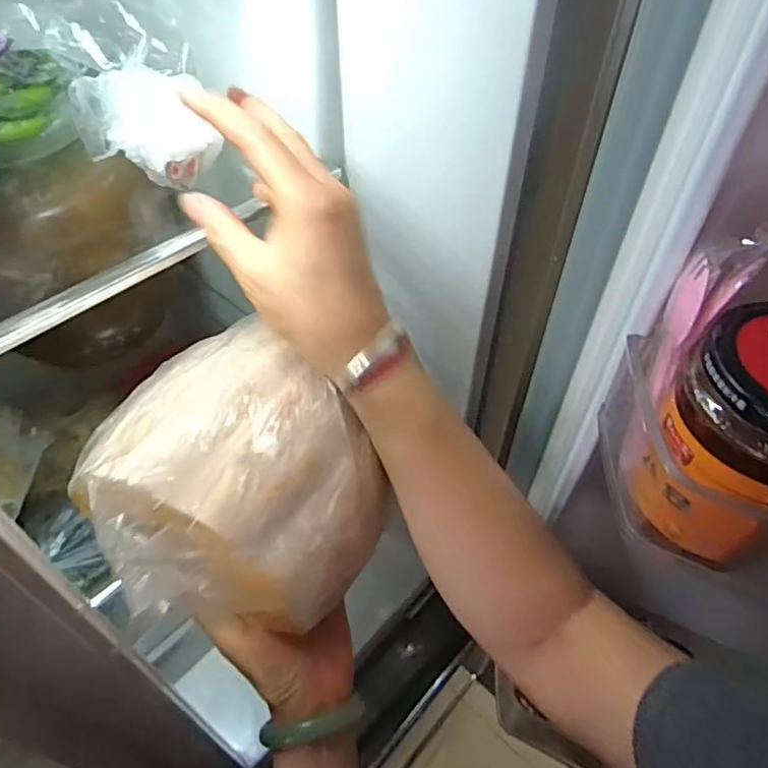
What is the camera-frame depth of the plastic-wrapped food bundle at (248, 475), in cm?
30.0
